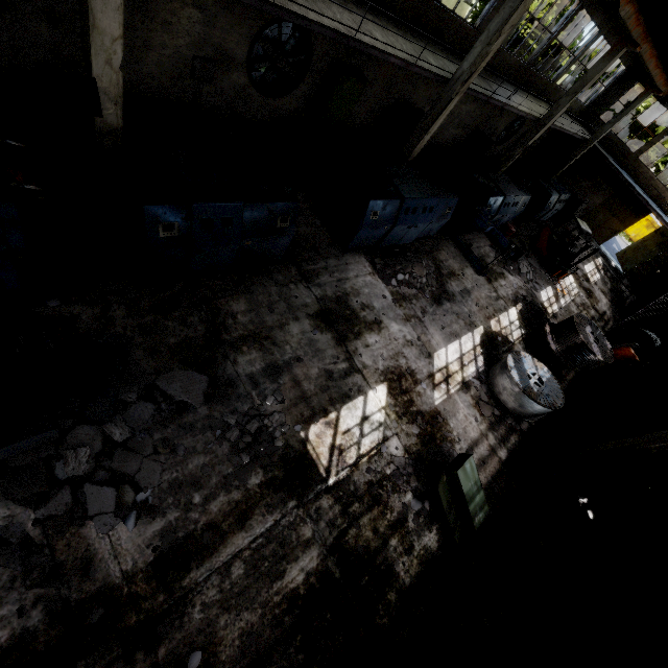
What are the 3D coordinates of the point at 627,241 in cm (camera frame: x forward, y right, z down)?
(3569, 3139, -987)

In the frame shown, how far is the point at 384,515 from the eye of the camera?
271 inches

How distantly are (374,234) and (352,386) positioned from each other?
16.9ft

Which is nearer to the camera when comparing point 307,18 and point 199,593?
point 199,593

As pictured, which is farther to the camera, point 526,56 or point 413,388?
point 526,56

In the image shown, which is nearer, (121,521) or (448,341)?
(121,521)

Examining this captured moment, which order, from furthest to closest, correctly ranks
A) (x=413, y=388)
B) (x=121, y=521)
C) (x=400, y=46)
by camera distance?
1. (x=400, y=46)
2. (x=413, y=388)
3. (x=121, y=521)

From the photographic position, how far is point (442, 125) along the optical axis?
17.2 m

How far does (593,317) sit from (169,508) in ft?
71.0

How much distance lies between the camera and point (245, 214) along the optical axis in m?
6.93

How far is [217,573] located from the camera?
16.8 feet

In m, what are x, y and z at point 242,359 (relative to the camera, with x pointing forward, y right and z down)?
(7.02, -1.92, 0.54)

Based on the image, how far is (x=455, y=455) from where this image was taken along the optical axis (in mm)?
8609

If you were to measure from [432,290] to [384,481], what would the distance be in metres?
7.01

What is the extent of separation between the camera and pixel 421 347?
33.0ft

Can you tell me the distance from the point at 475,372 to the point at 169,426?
8.92 metres

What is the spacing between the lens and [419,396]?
29.6ft

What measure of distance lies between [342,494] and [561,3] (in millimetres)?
33522

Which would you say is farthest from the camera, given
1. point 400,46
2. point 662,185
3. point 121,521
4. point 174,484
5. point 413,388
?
point 662,185

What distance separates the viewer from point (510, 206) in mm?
16188

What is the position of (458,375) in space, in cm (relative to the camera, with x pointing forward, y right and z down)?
(1027, 383, 127)

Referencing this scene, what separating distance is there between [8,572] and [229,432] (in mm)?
3113

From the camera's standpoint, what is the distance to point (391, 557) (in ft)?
21.5
